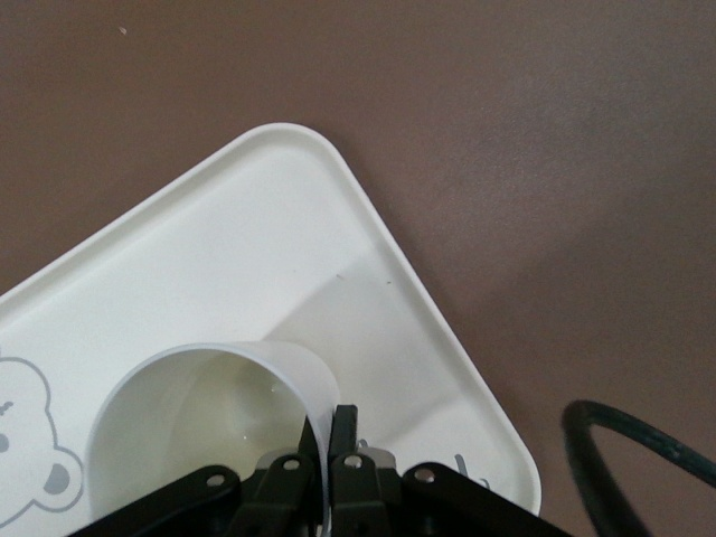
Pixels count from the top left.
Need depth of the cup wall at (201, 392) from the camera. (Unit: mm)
187 millimetres.
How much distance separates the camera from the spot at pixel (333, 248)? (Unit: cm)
20.5 centimetres.
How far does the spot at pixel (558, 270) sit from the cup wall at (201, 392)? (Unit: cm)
16.9 centimetres.
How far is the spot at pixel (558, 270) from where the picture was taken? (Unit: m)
0.199 metres.
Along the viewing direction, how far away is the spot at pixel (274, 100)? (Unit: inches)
8.3 inches.
